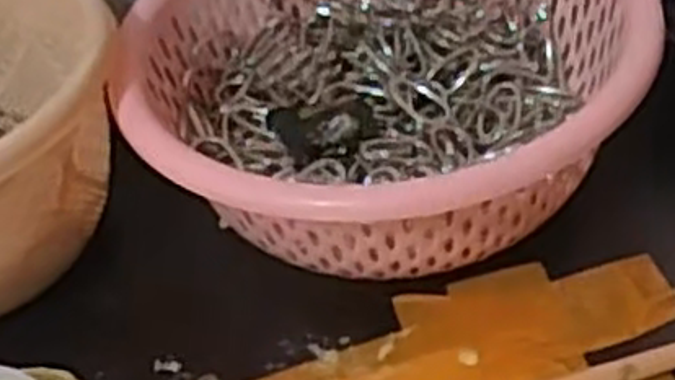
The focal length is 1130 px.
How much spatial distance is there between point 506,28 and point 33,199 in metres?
0.235

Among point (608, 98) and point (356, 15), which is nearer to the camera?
point (608, 98)

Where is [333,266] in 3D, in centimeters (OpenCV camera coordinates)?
(-0.2, 3.1, 45.5)

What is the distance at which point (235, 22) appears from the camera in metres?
0.555

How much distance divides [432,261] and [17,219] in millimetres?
163

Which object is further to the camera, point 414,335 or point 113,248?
point 113,248

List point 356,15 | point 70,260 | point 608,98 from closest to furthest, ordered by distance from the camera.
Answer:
point 608,98, point 70,260, point 356,15

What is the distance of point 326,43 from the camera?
1.806 ft

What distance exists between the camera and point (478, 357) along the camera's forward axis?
0.439m

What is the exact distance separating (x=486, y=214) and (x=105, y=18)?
17.7 centimetres

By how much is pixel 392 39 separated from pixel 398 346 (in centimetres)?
17.0

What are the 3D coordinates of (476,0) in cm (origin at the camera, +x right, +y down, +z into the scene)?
(6.9, -9.4, 55.9)

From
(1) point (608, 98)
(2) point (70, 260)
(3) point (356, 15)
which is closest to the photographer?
(1) point (608, 98)

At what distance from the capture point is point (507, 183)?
0.429 meters

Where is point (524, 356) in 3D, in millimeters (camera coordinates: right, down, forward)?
(73, 65, 437)

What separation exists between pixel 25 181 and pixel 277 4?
0.584 ft

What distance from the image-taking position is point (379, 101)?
51.9cm

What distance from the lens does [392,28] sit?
555mm

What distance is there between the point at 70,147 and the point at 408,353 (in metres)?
0.156

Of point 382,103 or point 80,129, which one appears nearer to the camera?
point 80,129

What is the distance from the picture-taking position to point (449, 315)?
457 mm

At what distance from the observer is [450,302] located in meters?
0.462

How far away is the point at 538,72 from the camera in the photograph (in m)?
0.532
